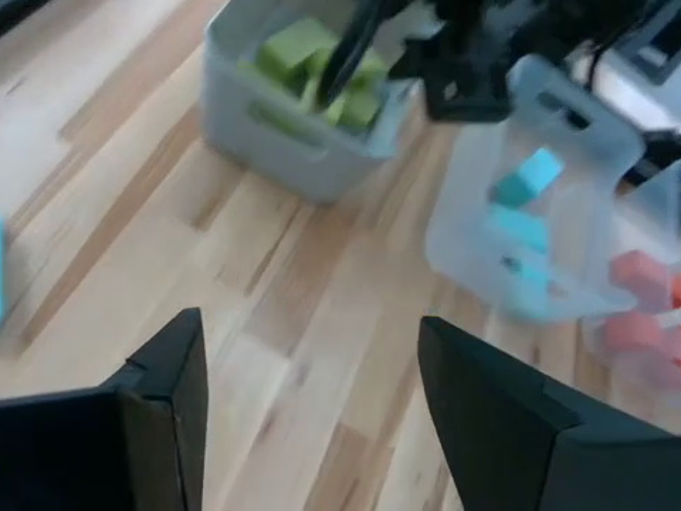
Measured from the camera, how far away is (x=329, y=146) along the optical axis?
284 mm

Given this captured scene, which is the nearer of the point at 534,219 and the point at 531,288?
the point at 531,288

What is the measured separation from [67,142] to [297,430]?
23.2cm

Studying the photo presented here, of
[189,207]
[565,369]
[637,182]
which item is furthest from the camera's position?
[637,182]

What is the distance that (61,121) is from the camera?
0.934 feet

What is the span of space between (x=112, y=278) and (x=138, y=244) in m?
0.026

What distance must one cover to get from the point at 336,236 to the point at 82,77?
20.9cm

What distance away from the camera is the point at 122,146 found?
11.68 inches

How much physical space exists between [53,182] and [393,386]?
0.256m

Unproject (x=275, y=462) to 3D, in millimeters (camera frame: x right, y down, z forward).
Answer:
(-38, 121, 264)

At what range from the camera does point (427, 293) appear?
1.182ft

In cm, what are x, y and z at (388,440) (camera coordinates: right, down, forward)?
(3.0, 12.0, 30.0)

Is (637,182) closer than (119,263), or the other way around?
(119,263)

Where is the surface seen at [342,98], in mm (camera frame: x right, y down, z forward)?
(1, -121, 356)

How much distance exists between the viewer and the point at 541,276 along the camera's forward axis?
0.332 meters

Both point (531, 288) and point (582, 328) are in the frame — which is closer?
point (531, 288)

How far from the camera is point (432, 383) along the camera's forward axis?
3.90 inches

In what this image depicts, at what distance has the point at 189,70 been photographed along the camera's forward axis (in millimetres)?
343

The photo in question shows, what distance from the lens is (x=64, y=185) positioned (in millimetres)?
271

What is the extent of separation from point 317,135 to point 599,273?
25.2 cm

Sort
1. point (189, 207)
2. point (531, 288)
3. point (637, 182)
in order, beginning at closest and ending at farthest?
1. point (189, 207)
2. point (531, 288)
3. point (637, 182)

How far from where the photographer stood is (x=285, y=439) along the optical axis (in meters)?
0.272

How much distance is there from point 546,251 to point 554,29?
8.12 inches
